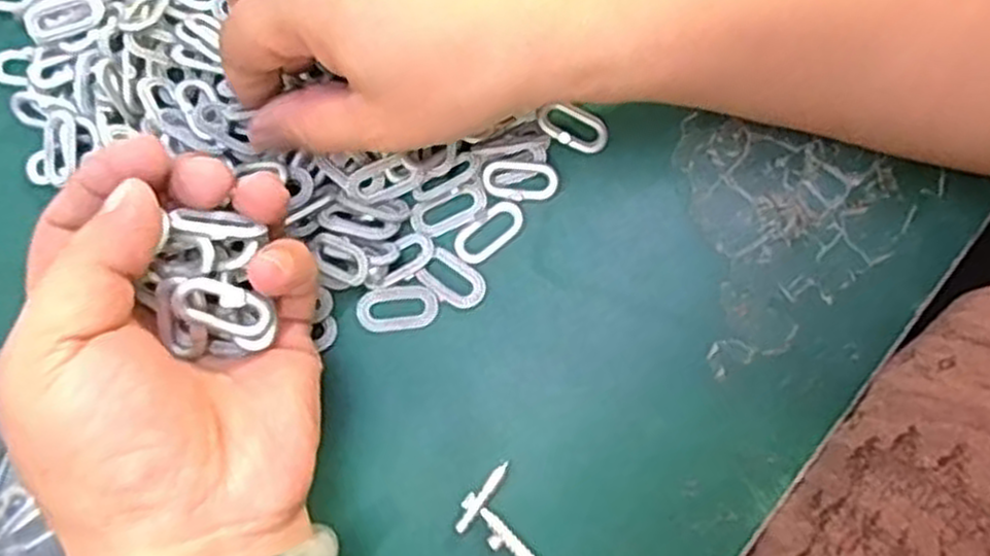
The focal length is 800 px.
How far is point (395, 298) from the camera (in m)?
0.271
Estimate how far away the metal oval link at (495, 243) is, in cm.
28.1
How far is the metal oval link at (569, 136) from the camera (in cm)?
28.9
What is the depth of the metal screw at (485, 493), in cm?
25.7
